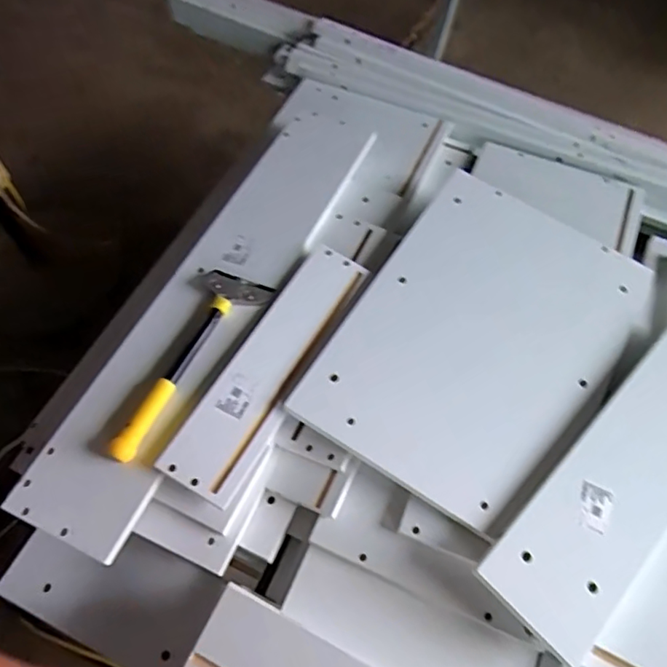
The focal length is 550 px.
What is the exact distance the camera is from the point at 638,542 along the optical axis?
0.647 m

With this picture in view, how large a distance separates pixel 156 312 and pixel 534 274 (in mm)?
567

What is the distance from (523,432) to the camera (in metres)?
0.718

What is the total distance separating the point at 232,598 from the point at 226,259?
460 mm

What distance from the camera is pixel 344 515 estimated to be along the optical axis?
2.264ft

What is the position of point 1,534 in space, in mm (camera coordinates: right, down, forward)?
(-705, 426, 1161)

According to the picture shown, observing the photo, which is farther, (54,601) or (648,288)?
(648,288)

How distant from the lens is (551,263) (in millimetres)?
861

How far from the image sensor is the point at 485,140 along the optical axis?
1.022 m

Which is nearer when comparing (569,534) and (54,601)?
(569,534)

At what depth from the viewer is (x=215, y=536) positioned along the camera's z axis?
67.3 centimetres

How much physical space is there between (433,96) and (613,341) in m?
0.578

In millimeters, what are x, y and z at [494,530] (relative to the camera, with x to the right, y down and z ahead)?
(191, 233, 646)

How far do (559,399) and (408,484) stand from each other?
0.244 metres

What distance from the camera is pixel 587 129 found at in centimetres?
104.8

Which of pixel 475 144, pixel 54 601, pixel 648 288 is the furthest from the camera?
pixel 475 144

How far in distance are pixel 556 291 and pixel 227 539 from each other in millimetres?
593

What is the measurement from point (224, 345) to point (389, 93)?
25.02 inches

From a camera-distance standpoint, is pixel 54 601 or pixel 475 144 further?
pixel 475 144

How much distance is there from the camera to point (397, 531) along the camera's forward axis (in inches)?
26.69

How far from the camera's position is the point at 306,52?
1.084m

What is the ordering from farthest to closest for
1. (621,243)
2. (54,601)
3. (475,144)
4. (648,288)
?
(475,144) > (621,243) > (648,288) > (54,601)

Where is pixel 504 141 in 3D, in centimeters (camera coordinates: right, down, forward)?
(31.7, -35.7, 102.2)
